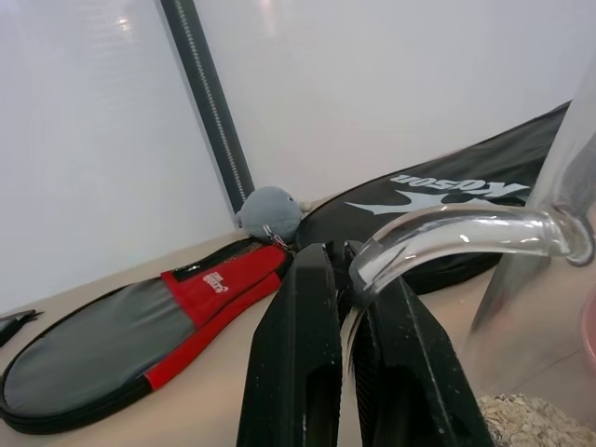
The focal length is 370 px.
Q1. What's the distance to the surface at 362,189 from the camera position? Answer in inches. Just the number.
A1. 19.1

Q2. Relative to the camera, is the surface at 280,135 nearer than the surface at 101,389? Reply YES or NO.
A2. NO

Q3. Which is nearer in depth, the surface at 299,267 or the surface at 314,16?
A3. surface at 299,267

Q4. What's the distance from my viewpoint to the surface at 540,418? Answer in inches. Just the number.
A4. 5.4

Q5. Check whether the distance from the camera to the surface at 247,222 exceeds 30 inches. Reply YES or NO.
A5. NO

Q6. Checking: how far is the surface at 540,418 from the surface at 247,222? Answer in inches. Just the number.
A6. 14.0

